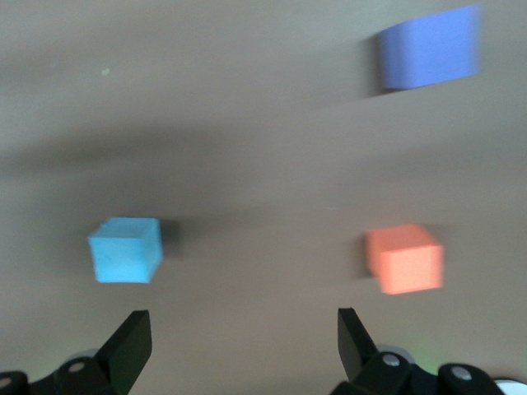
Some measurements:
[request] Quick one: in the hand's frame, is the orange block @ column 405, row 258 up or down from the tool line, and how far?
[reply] Down 1.4 inches
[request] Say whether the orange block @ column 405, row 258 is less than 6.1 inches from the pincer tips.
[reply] No
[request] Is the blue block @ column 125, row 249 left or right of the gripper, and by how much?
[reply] Left 5.9 inches
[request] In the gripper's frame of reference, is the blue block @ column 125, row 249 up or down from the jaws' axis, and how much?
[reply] Down 0.9 inches
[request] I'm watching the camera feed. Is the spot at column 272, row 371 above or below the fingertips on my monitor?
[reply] Below
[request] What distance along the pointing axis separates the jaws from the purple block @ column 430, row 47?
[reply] 5.8 inches
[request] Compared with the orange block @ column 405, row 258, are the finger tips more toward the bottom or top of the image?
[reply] Bottom
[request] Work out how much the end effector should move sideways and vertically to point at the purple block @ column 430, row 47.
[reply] Right 6.4 inches, up 7.2 inches
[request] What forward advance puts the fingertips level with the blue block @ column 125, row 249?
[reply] 8.0 inches
